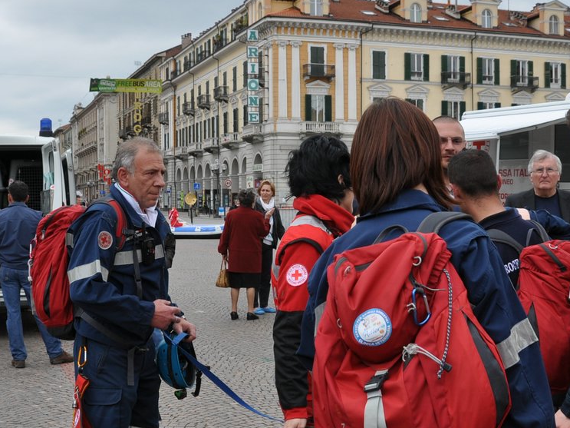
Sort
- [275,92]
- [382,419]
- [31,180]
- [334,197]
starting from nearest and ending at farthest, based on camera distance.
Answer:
[382,419]
[334,197]
[31,180]
[275,92]

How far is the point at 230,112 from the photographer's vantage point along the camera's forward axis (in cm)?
6986

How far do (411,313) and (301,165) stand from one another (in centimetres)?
166

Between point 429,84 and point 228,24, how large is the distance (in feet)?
65.9

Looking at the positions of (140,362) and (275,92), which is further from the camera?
(275,92)

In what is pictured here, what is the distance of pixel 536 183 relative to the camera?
6.96m

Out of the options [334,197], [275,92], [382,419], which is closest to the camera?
[382,419]

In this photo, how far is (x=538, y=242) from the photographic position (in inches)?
146

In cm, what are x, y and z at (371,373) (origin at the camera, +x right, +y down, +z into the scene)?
(23, 43, 210)

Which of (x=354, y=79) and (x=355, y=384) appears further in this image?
(x=354, y=79)

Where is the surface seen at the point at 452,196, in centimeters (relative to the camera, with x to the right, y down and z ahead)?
(56, -6, 268)

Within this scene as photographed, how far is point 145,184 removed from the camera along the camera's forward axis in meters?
4.33

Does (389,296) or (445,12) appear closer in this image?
(389,296)

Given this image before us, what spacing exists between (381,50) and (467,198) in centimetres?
6074

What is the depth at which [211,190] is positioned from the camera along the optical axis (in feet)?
246

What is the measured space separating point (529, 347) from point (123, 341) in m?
2.32

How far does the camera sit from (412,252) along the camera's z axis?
2.12m

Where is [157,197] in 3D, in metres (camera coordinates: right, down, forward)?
(-0.73, -0.09, 4.51)

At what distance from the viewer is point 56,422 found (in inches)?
269

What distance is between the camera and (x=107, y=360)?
4.00m

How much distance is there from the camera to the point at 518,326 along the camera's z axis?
229cm

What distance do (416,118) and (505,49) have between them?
66.8 m

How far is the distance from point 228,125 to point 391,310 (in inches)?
2723
